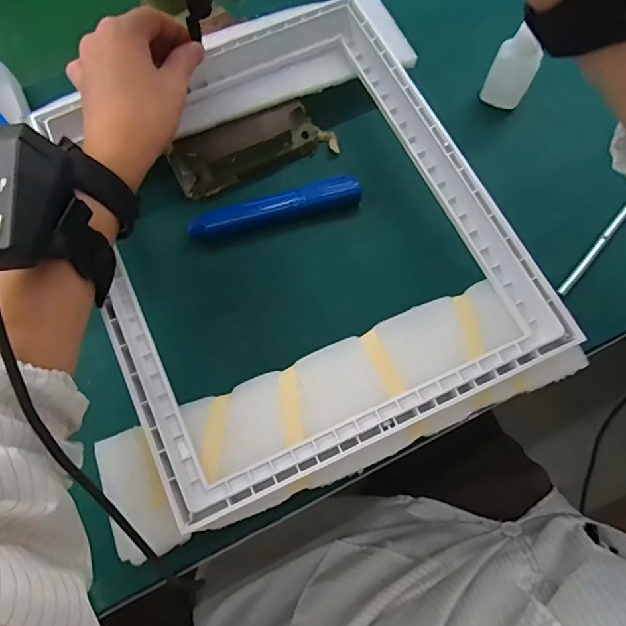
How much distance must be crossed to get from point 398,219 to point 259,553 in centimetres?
40.1

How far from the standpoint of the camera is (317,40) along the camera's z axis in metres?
0.404

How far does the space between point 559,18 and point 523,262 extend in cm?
14.9

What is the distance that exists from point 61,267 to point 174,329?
0.111 metres

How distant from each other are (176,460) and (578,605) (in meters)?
0.267

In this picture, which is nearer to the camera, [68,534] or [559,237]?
[68,534]

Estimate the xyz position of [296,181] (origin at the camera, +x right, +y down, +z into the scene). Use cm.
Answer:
(-1.6, -11.7, 43.6)

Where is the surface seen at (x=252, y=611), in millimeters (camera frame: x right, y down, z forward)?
(-64, 314, 500)

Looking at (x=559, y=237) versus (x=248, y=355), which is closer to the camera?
(x=248, y=355)

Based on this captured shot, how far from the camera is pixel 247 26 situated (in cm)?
40.6

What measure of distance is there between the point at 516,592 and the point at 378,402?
223 millimetres

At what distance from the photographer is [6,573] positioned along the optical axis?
0.574ft

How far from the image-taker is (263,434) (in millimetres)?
316

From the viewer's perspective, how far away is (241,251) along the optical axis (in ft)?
1.322

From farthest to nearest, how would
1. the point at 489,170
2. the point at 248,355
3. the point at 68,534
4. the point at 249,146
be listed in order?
the point at 489,170, the point at 249,146, the point at 248,355, the point at 68,534

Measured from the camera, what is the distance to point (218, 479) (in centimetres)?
30.3

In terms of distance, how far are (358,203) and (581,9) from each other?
22.6 cm

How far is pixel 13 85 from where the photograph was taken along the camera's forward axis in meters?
0.421

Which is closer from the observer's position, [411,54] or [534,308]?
[534,308]

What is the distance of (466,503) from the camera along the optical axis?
54.6 centimetres

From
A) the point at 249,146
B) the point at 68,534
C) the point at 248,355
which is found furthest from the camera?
the point at 249,146

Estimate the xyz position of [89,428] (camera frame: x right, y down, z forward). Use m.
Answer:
(-0.154, 0.080, 0.327)

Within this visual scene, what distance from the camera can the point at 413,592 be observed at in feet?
1.427
